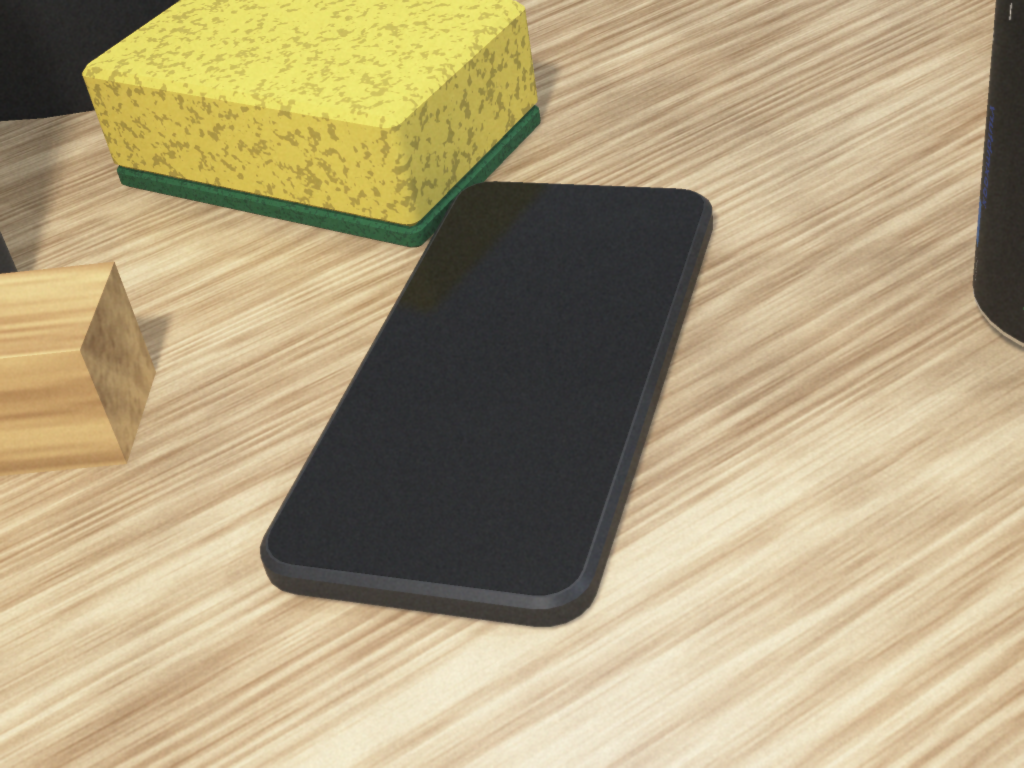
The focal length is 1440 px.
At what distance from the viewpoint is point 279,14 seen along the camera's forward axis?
0.407 metres

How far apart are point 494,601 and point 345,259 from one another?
0.136m

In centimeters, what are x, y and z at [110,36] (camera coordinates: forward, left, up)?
(44.8, 12.5, 10.8)

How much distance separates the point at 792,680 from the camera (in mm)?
253

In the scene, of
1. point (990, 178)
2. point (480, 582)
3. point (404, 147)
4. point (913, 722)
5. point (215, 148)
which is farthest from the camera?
point (215, 148)

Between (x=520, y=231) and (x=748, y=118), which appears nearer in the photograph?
(x=520, y=231)

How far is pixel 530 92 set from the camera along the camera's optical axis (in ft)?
1.331

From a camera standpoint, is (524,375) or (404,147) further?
(404,147)

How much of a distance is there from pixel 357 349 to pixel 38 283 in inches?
2.91

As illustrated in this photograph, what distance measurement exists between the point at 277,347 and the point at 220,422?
0.028 metres

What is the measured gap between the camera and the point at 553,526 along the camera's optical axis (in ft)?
0.915

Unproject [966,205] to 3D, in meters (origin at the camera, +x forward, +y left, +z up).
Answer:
(0.357, -0.112, 0.044)

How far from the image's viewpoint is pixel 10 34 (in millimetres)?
443

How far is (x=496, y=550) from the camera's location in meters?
0.276

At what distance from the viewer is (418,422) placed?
30.8cm

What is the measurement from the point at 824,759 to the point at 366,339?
0.157 metres

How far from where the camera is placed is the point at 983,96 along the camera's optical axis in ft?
1.297
